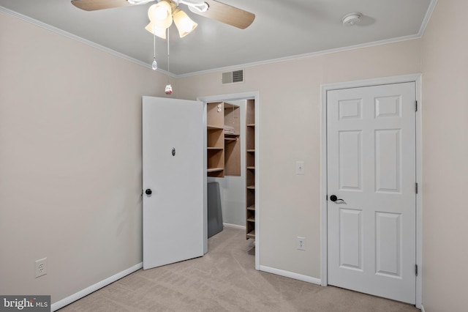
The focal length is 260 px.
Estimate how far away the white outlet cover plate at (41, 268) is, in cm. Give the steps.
Endpoints: (40, 258), (40, 276)
Actual size ≈ 14.9 cm
Size in pixels = 276 − 258 = 18 px
Depth = focal length × actual size / size in pixels = 260 × 14.9 / 18 = 215.2 cm
